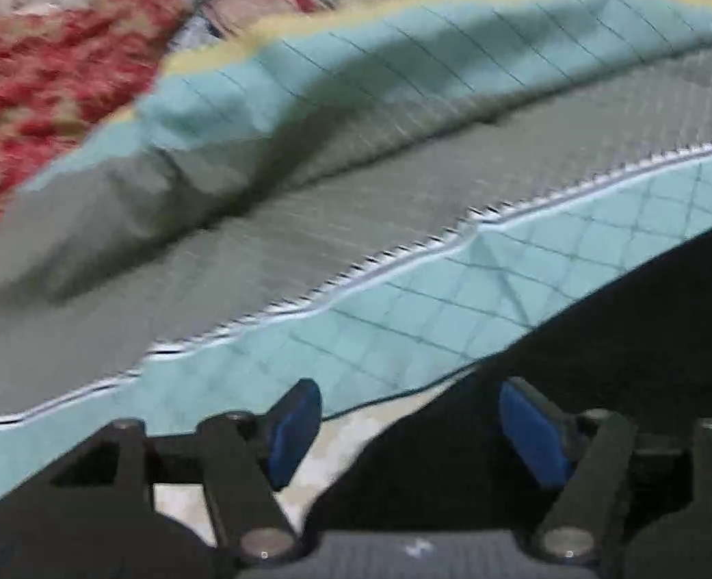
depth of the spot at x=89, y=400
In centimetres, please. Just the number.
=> 30.7
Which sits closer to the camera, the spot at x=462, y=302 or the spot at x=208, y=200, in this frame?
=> spot at x=462, y=302
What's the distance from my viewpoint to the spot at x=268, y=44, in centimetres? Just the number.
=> 34.3
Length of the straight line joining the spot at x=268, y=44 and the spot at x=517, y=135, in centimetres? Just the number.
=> 19.2
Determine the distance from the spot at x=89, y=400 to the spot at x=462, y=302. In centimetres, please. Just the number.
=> 25.0
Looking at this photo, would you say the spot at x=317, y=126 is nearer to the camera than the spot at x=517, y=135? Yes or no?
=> No.
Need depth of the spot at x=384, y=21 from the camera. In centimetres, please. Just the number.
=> 31.5
